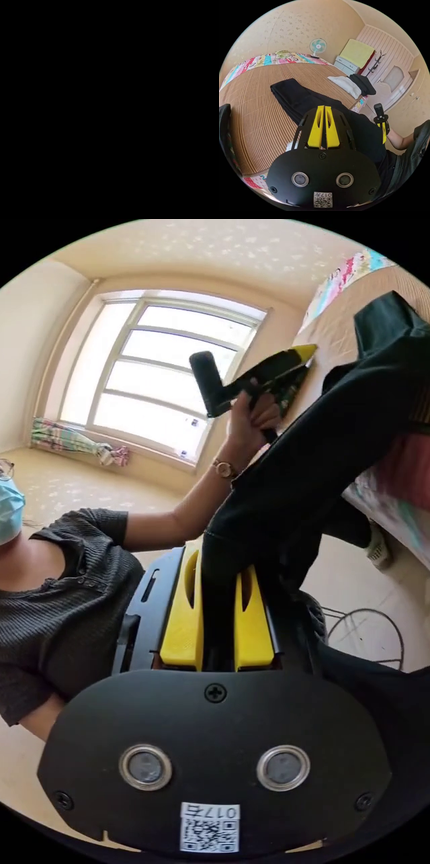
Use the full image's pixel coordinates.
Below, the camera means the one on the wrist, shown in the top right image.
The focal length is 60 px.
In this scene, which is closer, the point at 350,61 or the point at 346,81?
the point at 346,81

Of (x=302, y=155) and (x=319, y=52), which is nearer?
(x=302, y=155)

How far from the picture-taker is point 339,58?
1684mm

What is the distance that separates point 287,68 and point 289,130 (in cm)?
59.8

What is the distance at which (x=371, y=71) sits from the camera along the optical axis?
1.479m

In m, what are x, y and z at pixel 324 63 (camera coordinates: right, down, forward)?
(-0.019, -0.861, 1.019)

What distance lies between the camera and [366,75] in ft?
5.399

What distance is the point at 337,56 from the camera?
1697 millimetres

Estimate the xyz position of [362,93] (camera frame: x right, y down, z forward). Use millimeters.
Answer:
(472, -188, 709)

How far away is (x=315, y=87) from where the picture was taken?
43.1cm

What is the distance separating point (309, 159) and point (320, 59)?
1564mm

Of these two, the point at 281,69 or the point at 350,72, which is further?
the point at 350,72

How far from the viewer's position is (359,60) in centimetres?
141.2

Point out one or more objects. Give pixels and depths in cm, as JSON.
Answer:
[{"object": "black pants", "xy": [291, 97], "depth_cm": 27.6}]

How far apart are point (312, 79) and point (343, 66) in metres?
1.806

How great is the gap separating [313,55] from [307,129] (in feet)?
5.313

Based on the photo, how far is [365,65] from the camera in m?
1.506

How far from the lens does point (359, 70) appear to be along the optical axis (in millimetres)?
1588
